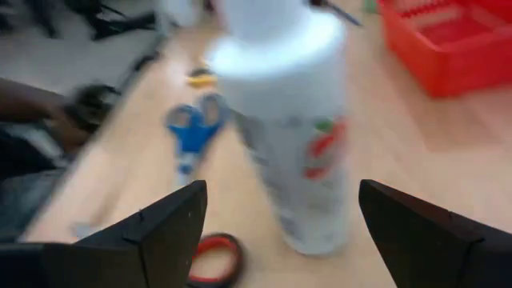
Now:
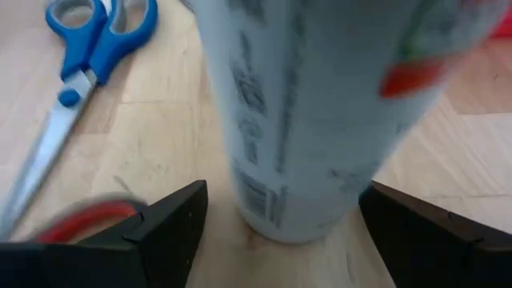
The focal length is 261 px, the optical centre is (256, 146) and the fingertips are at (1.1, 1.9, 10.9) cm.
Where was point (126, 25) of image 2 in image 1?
[207, 119]
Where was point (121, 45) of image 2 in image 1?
[207, 133]
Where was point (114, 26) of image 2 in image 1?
[202, 121]
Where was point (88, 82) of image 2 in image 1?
[194, 158]
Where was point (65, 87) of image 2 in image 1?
[182, 162]
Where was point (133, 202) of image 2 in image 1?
[224, 235]
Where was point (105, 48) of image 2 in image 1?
[199, 136]
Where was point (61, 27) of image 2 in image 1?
[175, 127]
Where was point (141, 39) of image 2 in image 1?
[217, 128]
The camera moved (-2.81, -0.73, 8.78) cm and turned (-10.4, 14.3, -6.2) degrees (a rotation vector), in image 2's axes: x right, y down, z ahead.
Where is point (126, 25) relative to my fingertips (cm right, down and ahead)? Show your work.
In image 1: (207, 119)
Lens distortion: small, but the parallax is too slight for a reliable depth
Estimated depth: about 19.4 cm
Right of the camera: about -9.9 cm
Down from the camera: about -9.1 cm
From the fingertips = (right, down, depth) - fingertips = (-9.9, -9.1, 19.4) - (1.1, 1.9, 10.9) = (-11.0, -11.0, 8.5) cm
Between the fingers? no
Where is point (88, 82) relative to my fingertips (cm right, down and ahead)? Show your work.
In image 1: (194, 158)
Lens distortion: small
Corrected for the turn = (194, 158) rotated by (10.4, -14.3, 6.2) degrees = (120, 98)
Parallax in x = 120 - 88 = 32 px
Pixels from centre = 120 - 256 = -136 px
Depth = (focal length * move right - pixels from centre * move ahead) / parallax = (261 * (-2.81) - (-136) * 8.78) / 32 = (-733.41 - (-1194.08)) / 32 = 460.67 / 32 = 14.4 cm
Right of the camera = (x - centre x) * depth / focal length = (88 - 256) * 14.4 / 261 = -9.3 cm
Down from the camera = (y - centre y) * depth / focal length = (82 - 146) * 14.4 / 261 = -3.5 cm
From the fingertips = (right, down, depth) - fingertips = (-9.3, -3.5, 14.4) - (1.1, 1.9, 10.9) = (-10.4, -5.4, 3.5) cm
Between the fingers? no
